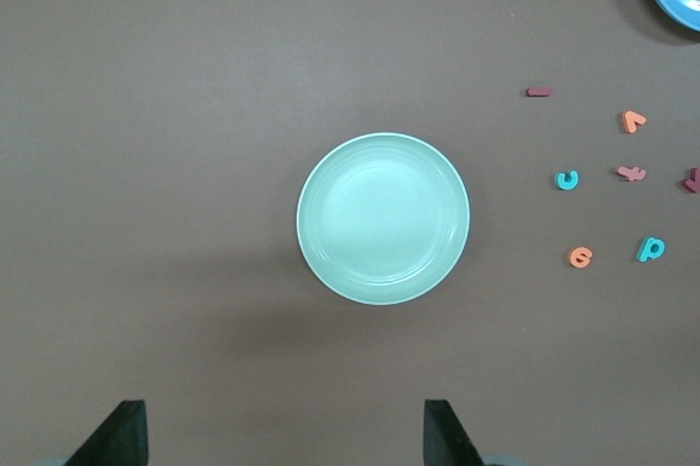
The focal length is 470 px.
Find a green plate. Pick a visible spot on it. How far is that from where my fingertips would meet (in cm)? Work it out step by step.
Where the fingertips would meet: pixel (286, 410), depth ≈ 16.4 cm
Green plate: pixel (383, 216), depth ≈ 55.2 cm
Ahead = object depth - fingertip depth = 55.2 - 16.4 = 38.8 cm
Right of the fingertips ≈ 8.9 cm
Down from the fingertips ≈ -8.2 cm
Straight-line distance = sqrt(ahead^2 + right^2 + down^2) = sqrt(38.8^2 + 8.9^2 + (-8.2)^2) = 40.6 cm
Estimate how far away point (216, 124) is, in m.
0.534
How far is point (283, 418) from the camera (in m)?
0.596
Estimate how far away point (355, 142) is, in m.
0.518
